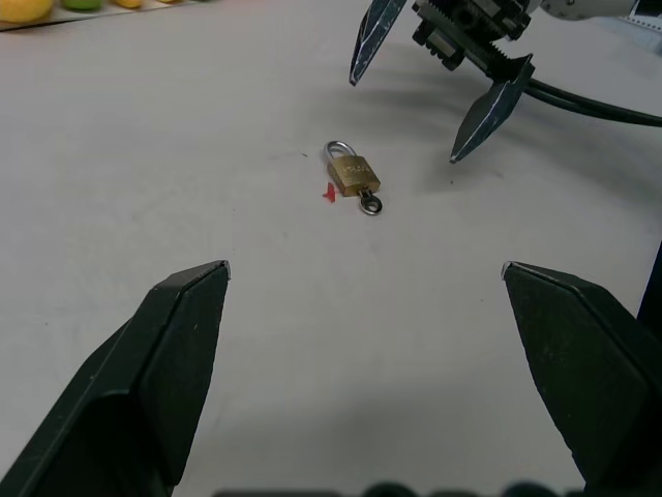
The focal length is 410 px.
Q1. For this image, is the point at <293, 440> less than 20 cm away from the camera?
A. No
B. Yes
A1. B

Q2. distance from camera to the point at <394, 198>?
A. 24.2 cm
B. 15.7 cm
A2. A

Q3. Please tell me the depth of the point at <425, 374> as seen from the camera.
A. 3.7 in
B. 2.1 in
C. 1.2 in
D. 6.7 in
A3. D

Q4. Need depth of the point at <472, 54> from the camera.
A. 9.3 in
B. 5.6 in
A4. A

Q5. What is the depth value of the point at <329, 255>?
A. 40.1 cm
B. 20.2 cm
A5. B

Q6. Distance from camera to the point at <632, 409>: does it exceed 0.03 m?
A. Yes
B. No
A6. A

